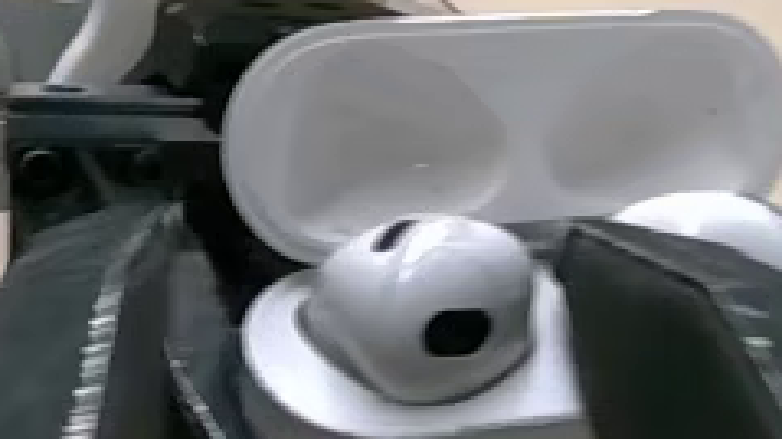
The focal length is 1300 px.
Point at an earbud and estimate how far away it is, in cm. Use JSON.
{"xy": [417, 309], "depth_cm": 11.1}
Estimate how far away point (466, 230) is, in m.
0.115
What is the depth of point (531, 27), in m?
0.126
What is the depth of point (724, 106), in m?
0.132
